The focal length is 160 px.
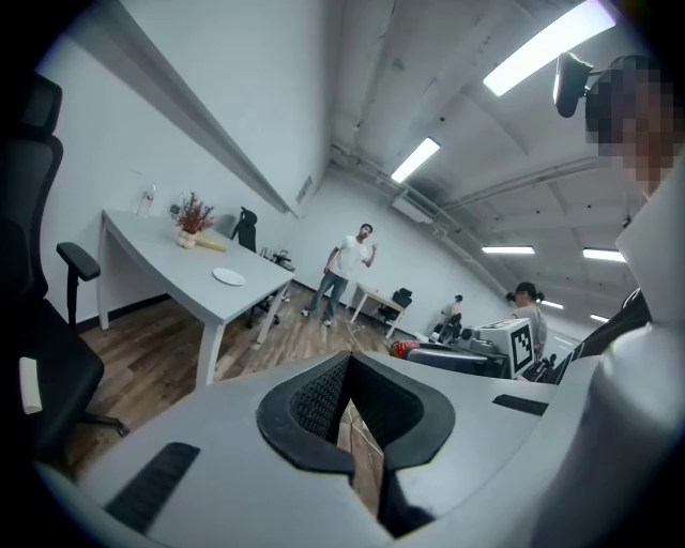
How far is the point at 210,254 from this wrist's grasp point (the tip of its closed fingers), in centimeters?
101.6

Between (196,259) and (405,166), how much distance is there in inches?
107.85

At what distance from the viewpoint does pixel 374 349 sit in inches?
99.69

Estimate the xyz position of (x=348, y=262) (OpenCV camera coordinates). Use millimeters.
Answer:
(40, -166, 2533)

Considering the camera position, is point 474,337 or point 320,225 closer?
point 474,337

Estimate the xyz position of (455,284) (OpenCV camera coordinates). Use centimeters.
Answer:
(326.6, 32.6, 430.2)

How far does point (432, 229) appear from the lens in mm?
4092

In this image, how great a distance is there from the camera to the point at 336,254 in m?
2.57

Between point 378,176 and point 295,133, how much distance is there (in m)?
2.17

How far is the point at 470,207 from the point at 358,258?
9.851 ft

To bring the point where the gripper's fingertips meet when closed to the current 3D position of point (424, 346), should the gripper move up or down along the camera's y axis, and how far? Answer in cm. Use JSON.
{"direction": "down", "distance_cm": 4.8}

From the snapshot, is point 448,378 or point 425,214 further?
point 425,214

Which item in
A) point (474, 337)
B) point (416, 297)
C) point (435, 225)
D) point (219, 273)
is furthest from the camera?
point (416, 297)

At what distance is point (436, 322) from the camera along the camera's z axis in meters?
4.34

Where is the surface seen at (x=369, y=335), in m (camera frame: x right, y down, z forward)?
(0.468, 1.223, 3.041)

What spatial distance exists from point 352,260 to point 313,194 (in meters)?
2.22

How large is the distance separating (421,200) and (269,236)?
3323 millimetres

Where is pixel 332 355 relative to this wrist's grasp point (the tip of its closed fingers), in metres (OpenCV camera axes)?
(-0.017, 0.000, -0.012)

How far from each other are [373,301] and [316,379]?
4.15m

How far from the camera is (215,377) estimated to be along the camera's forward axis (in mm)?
794

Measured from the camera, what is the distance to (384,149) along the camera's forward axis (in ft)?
8.34

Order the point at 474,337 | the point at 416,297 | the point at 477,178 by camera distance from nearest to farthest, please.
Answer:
the point at 474,337
the point at 477,178
the point at 416,297

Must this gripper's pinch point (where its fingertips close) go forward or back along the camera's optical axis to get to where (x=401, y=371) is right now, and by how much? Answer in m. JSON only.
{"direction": "back", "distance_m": 0.034}

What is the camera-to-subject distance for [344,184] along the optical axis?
3.74m

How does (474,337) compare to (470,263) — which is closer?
(474,337)

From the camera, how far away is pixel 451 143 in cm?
177.3

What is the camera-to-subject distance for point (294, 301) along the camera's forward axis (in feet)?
9.31
